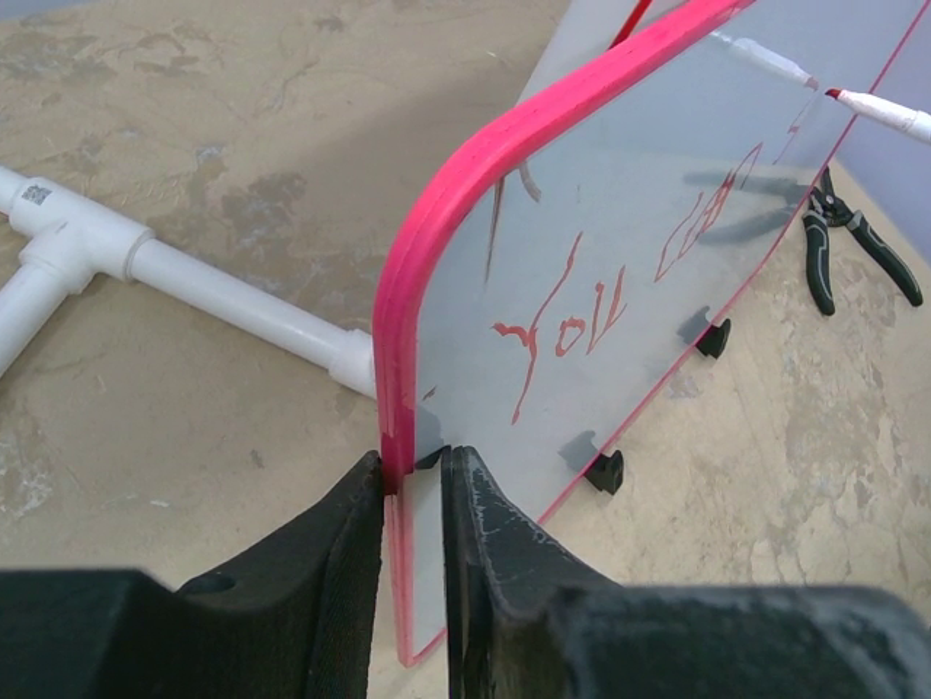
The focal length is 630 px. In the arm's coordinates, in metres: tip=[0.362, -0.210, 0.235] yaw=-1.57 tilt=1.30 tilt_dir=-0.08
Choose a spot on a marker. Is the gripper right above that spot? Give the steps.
Marker: pixel (915, 123)
Going straight down, the gripper lands at: (422, 457)
Offset right in the picture ≈ 0.190 m
Offset up in the picture ≈ 0.145 m
Picture right, in the arm's axes = (cos(yaw), sin(yaw)) = (cos(-1.57), sin(-1.57)) = (0.001, -1.000)
Picture up, in the arm's axes = (-sin(yaw), cos(yaw)) = (1.000, 0.001)
Move = offset right × picture right + offset up × picture up = 0.190 × (0.001, -1.000) + 0.145 × (1.000, 0.001) = (0.145, -0.190) m
Goal = tip + move = (0.362, -0.210) + (0.145, -0.190) = (0.507, -0.400) m
Distance to move = √(0.145² + (-0.190)²) = 0.239 m
Lined up (within 0.02 m)? 0.239 ≥ 0.02, so no
